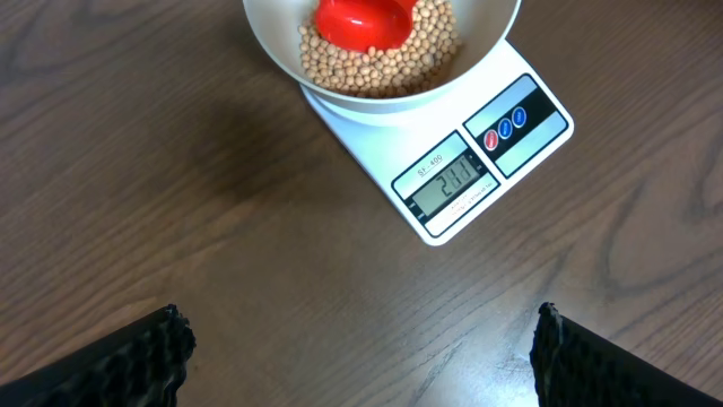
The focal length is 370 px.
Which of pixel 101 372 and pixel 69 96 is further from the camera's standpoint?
pixel 69 96

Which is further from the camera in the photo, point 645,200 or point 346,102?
point 645,200

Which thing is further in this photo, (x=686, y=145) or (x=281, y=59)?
(x=686, y=145)

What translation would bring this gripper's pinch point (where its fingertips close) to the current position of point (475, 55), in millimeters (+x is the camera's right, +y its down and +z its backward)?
(72, -129, -140)

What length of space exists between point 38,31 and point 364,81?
0.314m

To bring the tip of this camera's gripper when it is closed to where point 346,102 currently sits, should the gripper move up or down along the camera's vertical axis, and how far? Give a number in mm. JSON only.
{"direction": "up", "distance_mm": 92}

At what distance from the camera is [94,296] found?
0.299 metres

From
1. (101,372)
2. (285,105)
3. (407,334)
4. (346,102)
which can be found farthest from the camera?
(285,105)

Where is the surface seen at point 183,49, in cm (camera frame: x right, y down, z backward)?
(-16.3, -13.8, -32.7)

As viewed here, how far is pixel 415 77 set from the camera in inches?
10.65

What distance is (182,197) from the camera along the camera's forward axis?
1.010 ft

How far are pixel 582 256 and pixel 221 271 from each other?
0.293m

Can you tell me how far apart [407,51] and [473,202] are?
12.6 cm

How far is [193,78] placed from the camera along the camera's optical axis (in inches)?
12.70

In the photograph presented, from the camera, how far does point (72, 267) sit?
0.993 ft

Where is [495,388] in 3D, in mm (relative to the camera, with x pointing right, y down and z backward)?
(101, 143, -283)

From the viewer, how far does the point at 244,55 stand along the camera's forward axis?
0.324 meters

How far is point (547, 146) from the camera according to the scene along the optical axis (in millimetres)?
290

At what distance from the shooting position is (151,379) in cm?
8.3

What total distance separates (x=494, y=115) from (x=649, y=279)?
0.592 feet

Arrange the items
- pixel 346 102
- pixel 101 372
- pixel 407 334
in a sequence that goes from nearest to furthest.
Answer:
1. pixel 101 372
2. pixel 346 102
3. pixel 407 334

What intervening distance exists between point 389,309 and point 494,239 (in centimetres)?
10.2

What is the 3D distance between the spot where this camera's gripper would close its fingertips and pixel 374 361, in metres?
0.212

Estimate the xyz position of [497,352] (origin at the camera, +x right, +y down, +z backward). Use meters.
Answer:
(0.104, 0.117, -0.286)

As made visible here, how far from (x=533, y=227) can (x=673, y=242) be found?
113 mm

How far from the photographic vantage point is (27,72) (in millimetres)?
328

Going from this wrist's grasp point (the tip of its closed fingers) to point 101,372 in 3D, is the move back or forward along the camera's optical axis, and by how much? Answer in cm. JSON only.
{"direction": "back", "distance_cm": 2.8}
